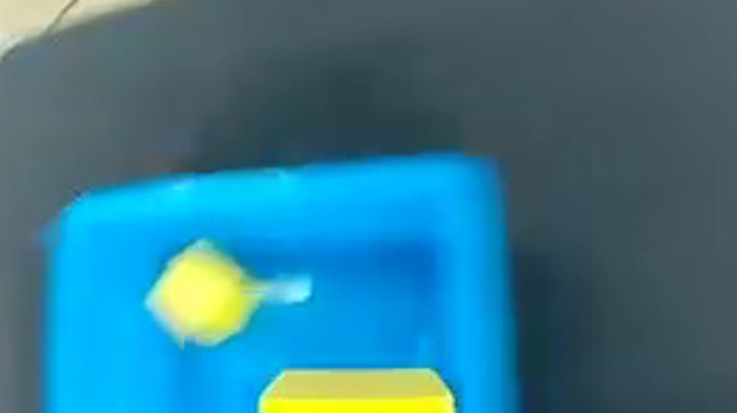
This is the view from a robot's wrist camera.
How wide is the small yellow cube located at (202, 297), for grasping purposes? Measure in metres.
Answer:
0.044 m
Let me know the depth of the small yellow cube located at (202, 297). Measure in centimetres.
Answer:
25.6 cm
